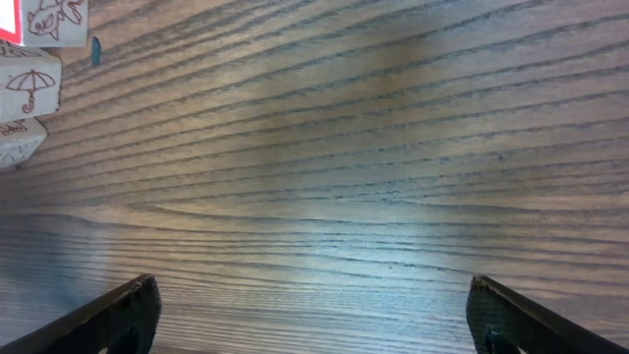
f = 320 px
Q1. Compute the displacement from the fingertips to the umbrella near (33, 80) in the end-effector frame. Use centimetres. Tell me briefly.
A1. I'd say 13.1 cm left, 5.0 cm up and 8.1 cm forward.

